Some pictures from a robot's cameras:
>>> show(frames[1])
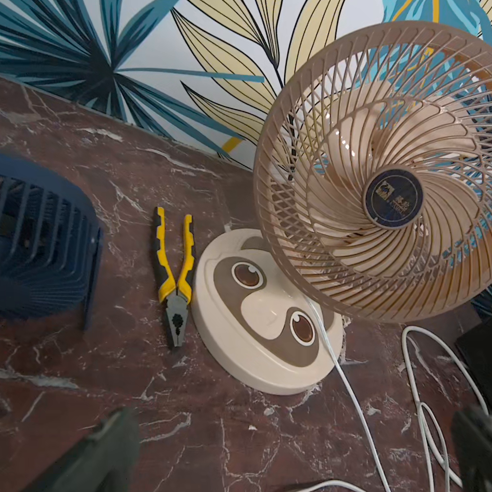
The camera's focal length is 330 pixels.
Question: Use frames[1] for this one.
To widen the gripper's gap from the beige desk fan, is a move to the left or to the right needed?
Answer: Left

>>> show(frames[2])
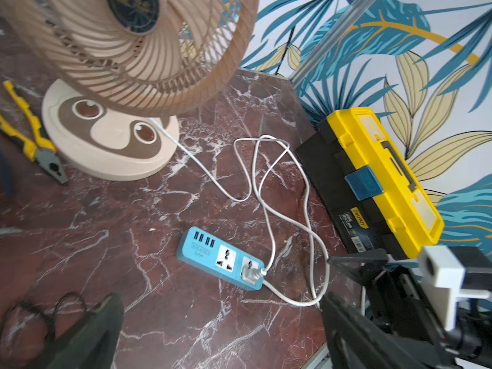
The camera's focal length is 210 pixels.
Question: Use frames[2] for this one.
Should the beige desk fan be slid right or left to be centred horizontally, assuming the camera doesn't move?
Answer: Right

